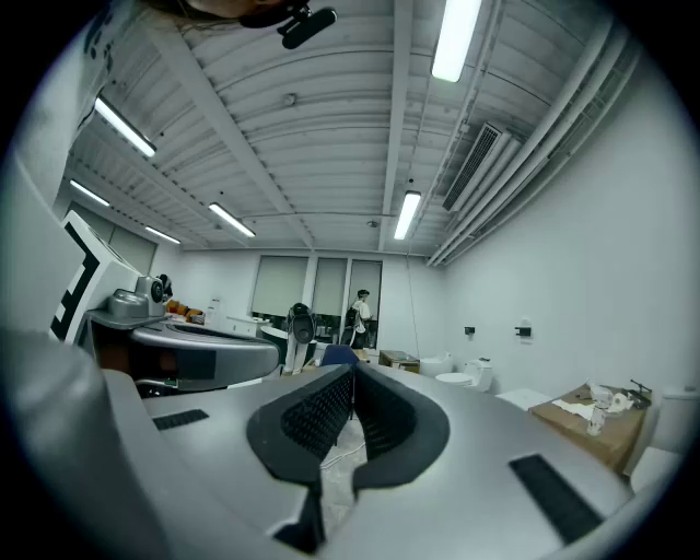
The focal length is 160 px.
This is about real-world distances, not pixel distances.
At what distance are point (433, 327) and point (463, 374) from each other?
5.918ft

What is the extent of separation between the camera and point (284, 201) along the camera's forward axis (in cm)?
265.8

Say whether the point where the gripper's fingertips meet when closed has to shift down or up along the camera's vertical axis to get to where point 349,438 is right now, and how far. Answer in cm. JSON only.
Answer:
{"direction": "down", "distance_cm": 150.2}

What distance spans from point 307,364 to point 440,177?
124.82 inches

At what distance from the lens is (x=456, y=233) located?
8.191ft

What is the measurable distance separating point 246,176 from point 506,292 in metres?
4.181

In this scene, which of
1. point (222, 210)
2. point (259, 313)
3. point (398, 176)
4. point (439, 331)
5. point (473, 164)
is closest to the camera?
point (473, 164)

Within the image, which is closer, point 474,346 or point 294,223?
point 474,346

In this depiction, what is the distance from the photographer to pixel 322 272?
175.98 inches

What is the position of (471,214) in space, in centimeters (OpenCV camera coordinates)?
(167.4, -96.7, 197.3)

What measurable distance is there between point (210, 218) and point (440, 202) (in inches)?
191.73

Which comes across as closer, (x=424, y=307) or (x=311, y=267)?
(x=424, y=307)

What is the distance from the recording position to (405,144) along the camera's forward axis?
5.058 feet

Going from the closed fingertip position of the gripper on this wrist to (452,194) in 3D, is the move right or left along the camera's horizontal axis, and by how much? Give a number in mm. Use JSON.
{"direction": "right", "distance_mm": 1343}

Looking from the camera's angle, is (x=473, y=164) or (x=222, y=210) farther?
(x=222, y=210)

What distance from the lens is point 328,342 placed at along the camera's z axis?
13.261ft

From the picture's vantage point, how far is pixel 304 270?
4454 millimetres

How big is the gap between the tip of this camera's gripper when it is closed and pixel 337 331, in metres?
4.154

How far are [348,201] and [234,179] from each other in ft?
6.415

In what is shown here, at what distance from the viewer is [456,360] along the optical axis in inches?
114.01

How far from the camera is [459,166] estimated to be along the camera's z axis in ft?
5.421

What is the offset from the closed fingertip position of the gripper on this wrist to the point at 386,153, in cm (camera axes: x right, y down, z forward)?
(40.7, -162.1, 159.4)

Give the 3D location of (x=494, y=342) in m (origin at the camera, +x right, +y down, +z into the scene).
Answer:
(2.054, 0.868, 1.917)

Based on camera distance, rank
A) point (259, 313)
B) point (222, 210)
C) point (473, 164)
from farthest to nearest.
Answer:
1. point (259, 313)
2. point (222, 210)
3. point (473, 164)

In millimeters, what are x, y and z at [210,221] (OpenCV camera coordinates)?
(-3549, -1535, 3252)

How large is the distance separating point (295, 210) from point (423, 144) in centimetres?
247.6

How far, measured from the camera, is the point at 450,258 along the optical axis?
3.616 meters
